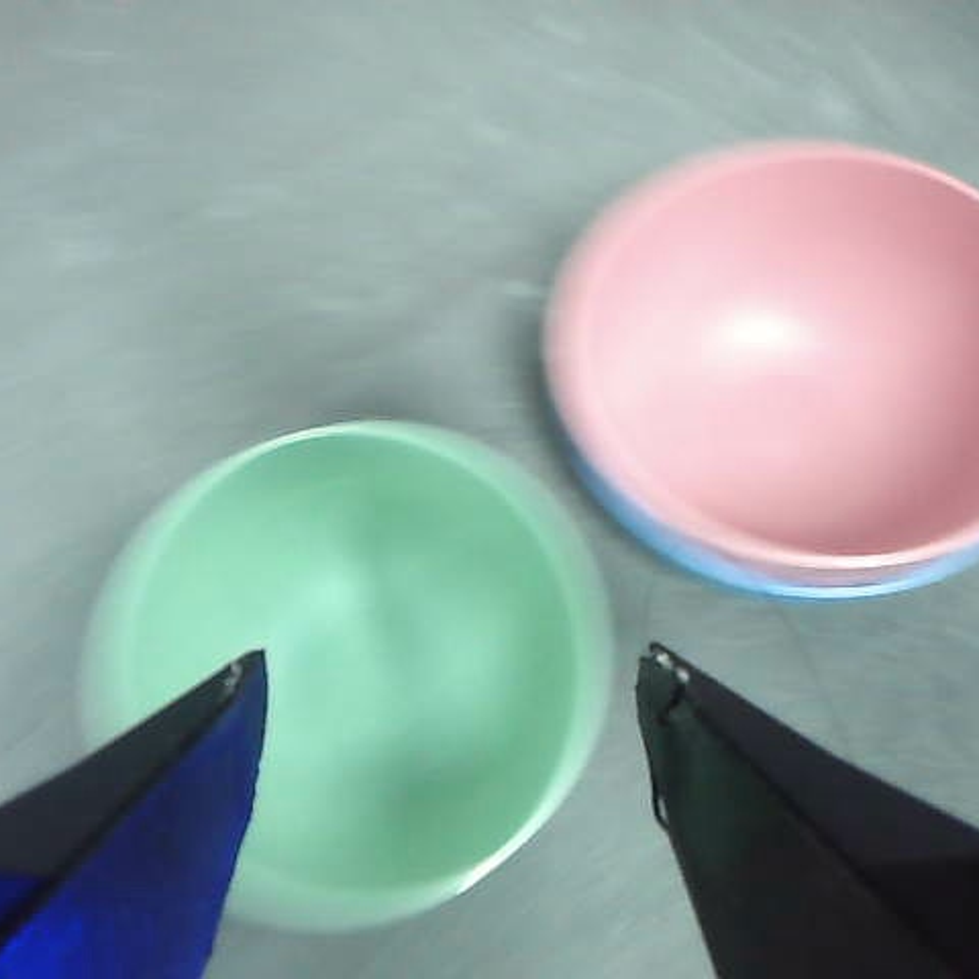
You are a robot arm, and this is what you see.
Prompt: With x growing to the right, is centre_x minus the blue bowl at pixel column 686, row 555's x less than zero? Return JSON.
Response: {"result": "yes"}

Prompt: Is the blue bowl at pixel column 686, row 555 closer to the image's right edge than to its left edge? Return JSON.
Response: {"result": "yes"}

